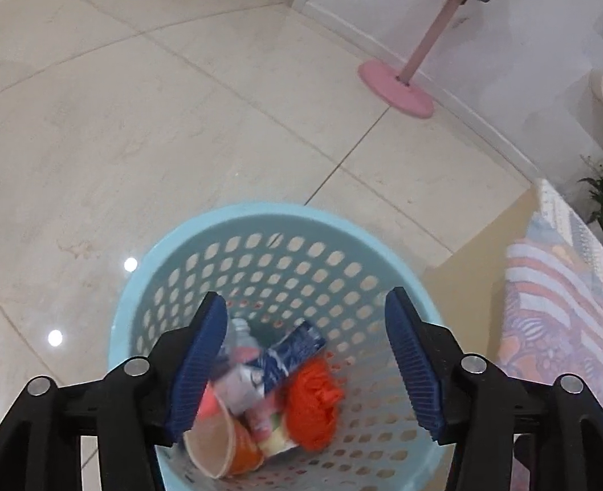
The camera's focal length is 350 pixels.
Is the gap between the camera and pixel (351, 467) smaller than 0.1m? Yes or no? No.
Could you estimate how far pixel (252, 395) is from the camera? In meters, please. I'd estimate 0.304m.
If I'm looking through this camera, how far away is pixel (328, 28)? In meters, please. The depth is 1.518m.
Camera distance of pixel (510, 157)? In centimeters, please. Maybe 149.1cm.
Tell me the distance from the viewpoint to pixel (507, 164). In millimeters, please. Close to 1482mm.
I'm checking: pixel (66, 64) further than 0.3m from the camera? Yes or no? Yes.
